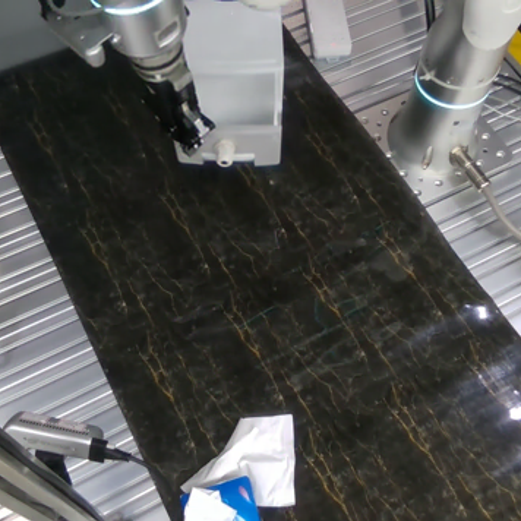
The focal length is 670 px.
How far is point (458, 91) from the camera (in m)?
1.048
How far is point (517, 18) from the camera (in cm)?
92.9
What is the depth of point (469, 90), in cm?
104.4
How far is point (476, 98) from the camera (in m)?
1.069
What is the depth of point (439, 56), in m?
1.014
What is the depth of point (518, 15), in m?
0.924
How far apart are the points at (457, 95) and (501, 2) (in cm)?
19.0
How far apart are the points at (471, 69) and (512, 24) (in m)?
0.089
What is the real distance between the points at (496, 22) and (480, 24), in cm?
2.3
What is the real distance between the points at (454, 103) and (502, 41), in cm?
12.9
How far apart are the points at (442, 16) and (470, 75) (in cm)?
9.7
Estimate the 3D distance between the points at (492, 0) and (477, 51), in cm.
10.2
